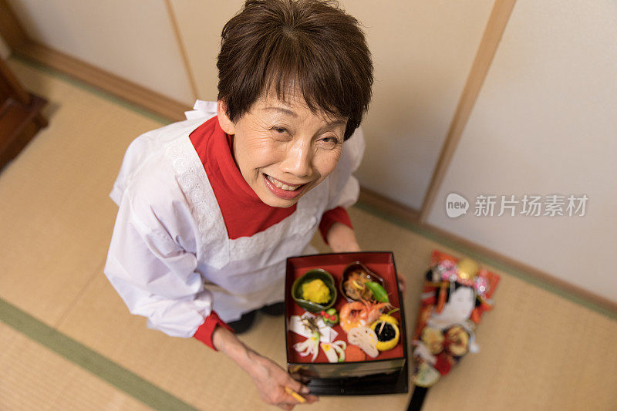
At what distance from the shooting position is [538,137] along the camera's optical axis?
4.27ft

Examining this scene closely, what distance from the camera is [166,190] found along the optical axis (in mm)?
917

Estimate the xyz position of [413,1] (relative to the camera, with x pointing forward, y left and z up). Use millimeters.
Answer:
(1152, -242, 472)

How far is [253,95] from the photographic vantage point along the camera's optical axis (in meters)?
0.75

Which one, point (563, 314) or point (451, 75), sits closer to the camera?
point (451, 75)

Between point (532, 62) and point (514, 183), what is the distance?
0.47 meters

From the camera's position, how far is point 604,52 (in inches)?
40.5

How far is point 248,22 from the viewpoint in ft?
2.40

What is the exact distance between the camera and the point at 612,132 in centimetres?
118

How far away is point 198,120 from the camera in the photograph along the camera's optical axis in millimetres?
1050

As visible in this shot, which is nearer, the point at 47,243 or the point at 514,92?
the point at 514,92

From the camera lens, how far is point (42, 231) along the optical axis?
1.89 metres

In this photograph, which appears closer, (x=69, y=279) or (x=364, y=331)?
(x=364, y=331)

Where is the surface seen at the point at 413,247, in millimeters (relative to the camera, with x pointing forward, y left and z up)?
(1884, -396, -161)

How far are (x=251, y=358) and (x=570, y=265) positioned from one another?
1.18 meters

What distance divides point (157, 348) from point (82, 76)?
4.16 ft

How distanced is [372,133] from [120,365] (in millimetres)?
1143

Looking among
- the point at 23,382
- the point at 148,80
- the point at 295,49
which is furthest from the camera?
the point at 148,80

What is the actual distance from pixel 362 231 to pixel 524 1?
105 cm

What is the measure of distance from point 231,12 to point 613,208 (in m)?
1.21

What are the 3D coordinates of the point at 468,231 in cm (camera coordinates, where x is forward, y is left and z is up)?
(182, -59, -10)

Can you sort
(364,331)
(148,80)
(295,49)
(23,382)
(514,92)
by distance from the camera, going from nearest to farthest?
1. (295,49)
2. (364,331)
3. (514,92)
4. (23,382)
5. (148,80)

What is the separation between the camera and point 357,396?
5.33 ft
